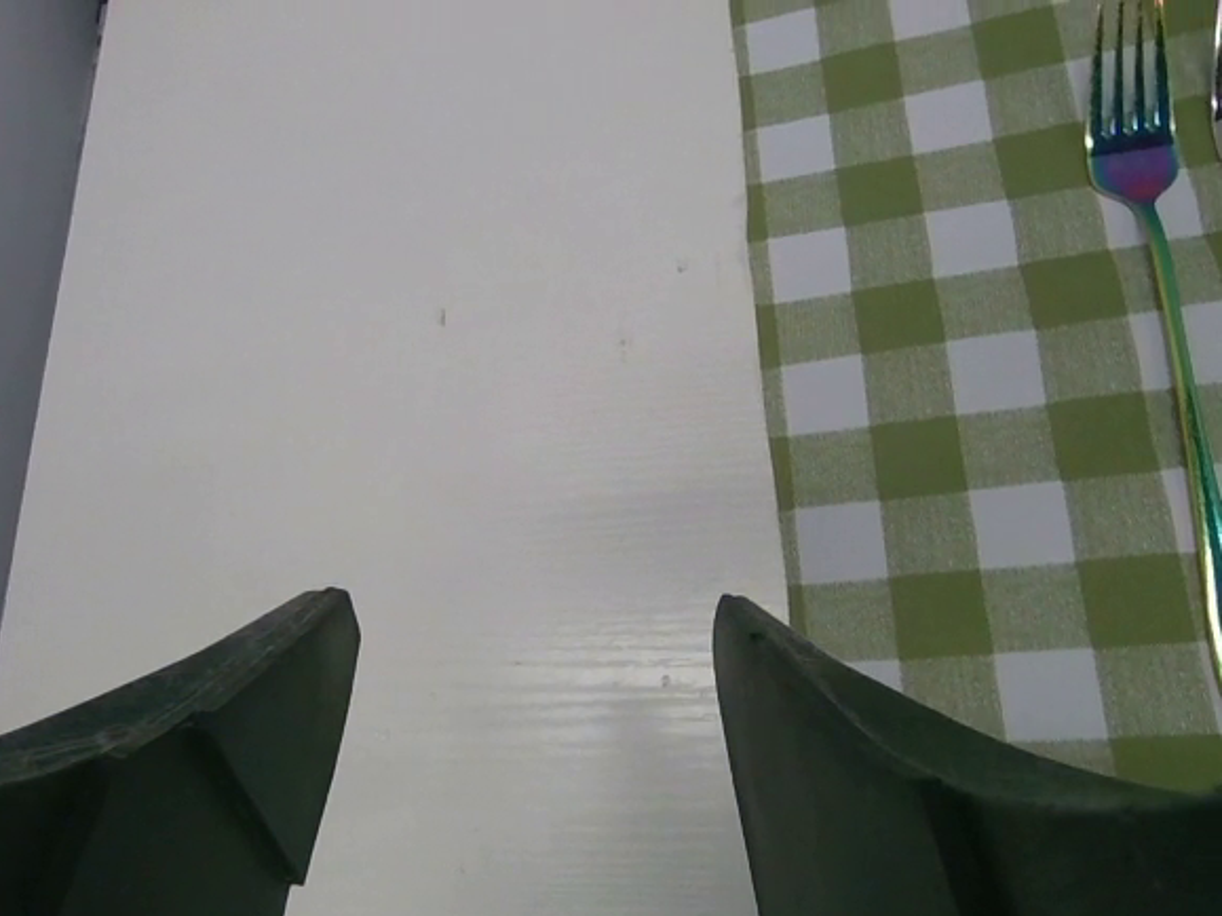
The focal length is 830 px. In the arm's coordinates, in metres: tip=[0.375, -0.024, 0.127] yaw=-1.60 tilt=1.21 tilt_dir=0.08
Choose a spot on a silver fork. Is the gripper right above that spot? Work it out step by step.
Silver fork: pixel (1130, 138)
Where the gripper would land: (650, 673)
Error right in the picture ≈ 0.156 m
Error up in the picture ≈ 0.160 m
Picture right, in the arm's axes = (cos(yaw), sin(yaw)) = (cos(-1.60), sin(-1.60)) = (-0.029, -1.000)
Picture up, in the arm's axes = (-sin(yaw), cos(yaw)) = (1.000, -0.029)
Move = error right * picture right + error up * picture up = 0.156 * (-0.029, -1.000) + 0.160 * (1.000, -0.029) = (0.155, -0.161) m
Goal = tip + move = (0.375, -0.024) + (0.155, -0.161) = (0.530, -0.185) m
Distance to move = sqrt(0.155^2 + (-0.161)^2) = 0.223 m
Lined up (within 0.02 m)? 0.223 >= 0.02, so no
